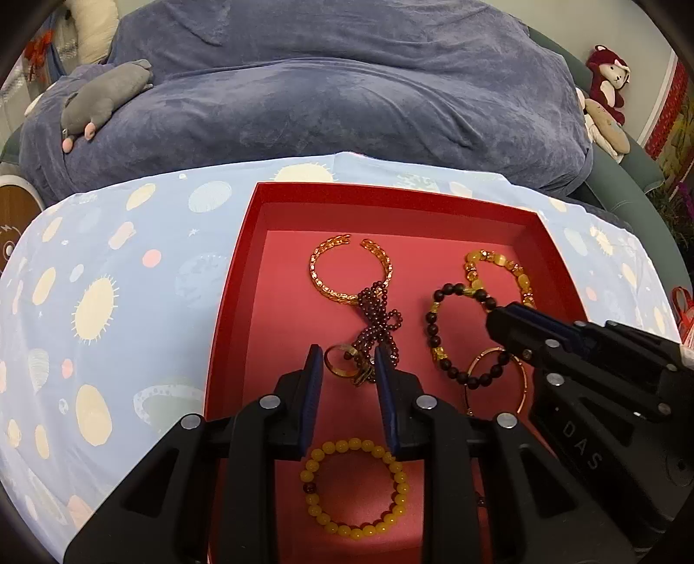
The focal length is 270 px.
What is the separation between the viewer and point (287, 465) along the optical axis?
12.2 centimetres

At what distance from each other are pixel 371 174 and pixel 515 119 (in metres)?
0.774

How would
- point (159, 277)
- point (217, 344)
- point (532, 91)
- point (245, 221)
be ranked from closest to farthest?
1. point (217, 344)
2. point (245, 221)
3. point (159, 277)
4. point (532, 91)

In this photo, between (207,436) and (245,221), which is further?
(245,221)

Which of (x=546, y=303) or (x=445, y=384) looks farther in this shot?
(x=546, y=303)

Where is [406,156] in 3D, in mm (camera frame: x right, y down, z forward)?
(162, -344, 667)

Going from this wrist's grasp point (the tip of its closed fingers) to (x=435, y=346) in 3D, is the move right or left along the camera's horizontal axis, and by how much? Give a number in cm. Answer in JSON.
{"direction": "right", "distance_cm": 5.8}

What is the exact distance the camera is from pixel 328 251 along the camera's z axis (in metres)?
0.203

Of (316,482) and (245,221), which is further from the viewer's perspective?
(245,221)

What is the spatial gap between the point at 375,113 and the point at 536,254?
0.563m

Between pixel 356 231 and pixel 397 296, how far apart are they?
6.3 centimetres

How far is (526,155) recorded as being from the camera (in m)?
0.664

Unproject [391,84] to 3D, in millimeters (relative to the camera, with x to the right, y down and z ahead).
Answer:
(120, -544, 585)

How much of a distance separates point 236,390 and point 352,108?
0.661 m

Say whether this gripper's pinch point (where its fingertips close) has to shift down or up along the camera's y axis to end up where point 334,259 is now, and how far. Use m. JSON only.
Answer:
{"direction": "up", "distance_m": 0.052}

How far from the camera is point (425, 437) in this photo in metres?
0.064

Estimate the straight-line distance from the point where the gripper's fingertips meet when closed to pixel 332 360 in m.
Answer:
0.033

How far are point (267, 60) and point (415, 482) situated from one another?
44.73 inches

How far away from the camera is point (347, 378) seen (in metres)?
0.154

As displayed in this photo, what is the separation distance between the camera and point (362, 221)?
205 mm

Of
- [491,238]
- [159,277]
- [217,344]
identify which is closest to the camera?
[217,344]

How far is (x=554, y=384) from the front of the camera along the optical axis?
0.062m

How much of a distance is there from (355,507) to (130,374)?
17.1 centimetres

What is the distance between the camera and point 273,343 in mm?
161

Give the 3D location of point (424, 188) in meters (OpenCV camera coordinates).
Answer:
(0.082, -0.100, 0.265)

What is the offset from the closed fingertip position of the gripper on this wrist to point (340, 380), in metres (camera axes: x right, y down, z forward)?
(-0.004, 0.025, 0.023)

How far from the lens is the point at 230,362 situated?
127 mm
